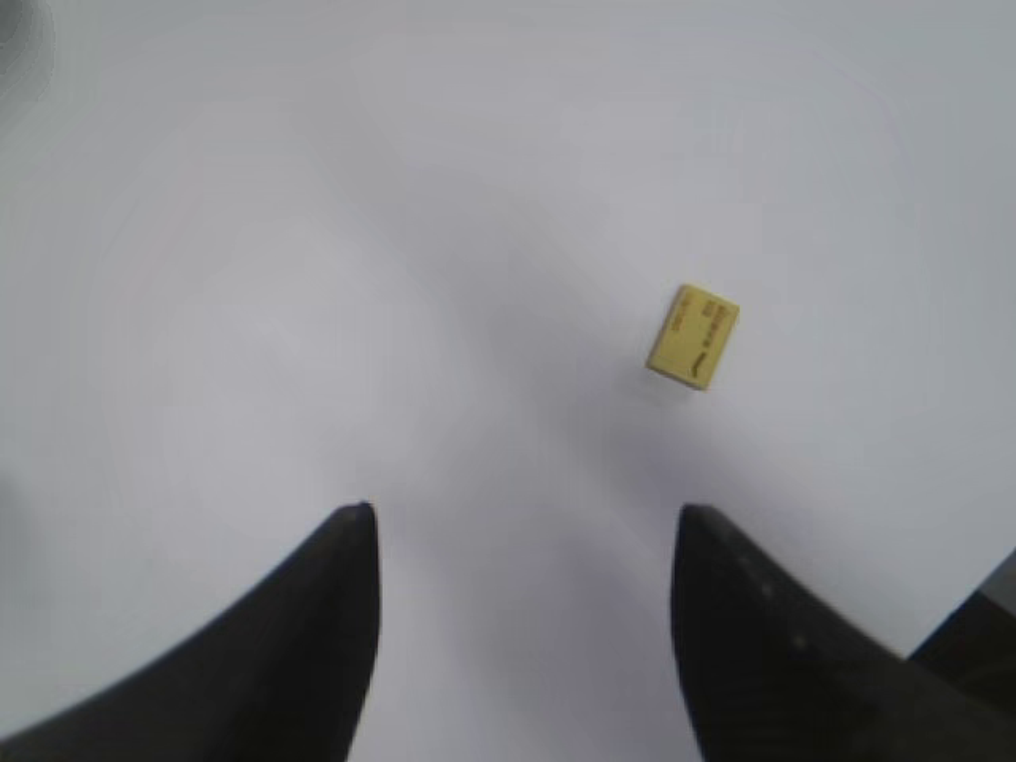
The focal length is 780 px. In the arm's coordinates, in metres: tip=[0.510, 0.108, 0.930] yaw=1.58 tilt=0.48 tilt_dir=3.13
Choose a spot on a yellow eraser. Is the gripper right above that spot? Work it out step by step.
Yellow eraser: pixel (700, 321)
Going straight down, the gripper lands at: (511, 493)
Offset right in the picture ~ 0.065 m
Offset up in the picture ~ 0.060 m
Picture right, in the arm's axes = (cos(yaw), sin(yaw)) = (cos(1.58), sin(1.58)) = (-0.009, 1.000)
Picture up, in the arm's axes = (-sin(yaw), cos(yaw)) = (-1.000, -0.009)
Move = offset right * picture right + offset up * picture up = 0.065 * (-0.009, 1.000) + 0.060 * (-1.000, -0.009) = (-0.061, 0.064) m
New position = tip + move = (0.510, 0.108) + (-0.061, 0.064) = (0.449, 0.172) m
Distance to move = sqrt((-0.061)**2 + 0.064**2) = 0.088 m
Lined up (within 0.02 m)? 0.088 >= 0.02, so no
